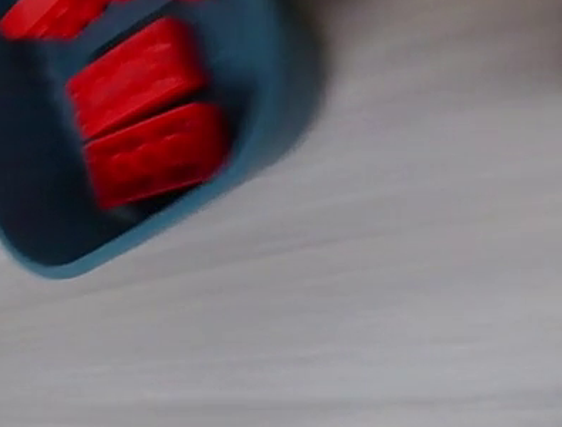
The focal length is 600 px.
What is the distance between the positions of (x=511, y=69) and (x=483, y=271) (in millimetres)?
76

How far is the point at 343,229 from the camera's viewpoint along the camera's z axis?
240 millimetres

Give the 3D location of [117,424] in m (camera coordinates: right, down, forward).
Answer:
(-0.092, 0.118, 0.317)

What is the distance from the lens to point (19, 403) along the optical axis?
14.33 inches

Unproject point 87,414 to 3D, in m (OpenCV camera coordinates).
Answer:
(-0.114, 0.117, 0.329)

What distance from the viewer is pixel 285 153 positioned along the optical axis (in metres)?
0.236

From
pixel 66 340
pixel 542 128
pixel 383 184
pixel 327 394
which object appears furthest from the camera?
pixel 66 340

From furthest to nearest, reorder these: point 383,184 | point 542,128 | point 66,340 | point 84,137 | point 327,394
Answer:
point 66,340, point 84,137, point 327,394, point 383,184, point 542,128

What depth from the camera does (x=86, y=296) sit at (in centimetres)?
31.5

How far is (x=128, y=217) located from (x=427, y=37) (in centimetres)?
15.9

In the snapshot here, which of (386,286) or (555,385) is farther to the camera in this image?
(386,286)

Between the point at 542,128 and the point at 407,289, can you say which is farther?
the point at 407,289

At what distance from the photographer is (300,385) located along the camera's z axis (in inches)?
10.16

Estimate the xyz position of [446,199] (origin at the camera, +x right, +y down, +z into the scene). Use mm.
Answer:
(61, -6, 219)

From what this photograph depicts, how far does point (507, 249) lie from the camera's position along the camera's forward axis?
8.26 inches

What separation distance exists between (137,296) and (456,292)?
160mm

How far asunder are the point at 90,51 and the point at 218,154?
3.95 inches

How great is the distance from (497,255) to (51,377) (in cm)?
26.9

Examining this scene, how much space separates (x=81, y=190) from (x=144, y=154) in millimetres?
51

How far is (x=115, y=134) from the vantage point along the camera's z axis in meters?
0.256

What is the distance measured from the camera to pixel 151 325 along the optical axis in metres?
0.295

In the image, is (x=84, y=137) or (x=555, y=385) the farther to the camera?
(x=84, y=137)

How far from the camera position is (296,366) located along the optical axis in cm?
25.8
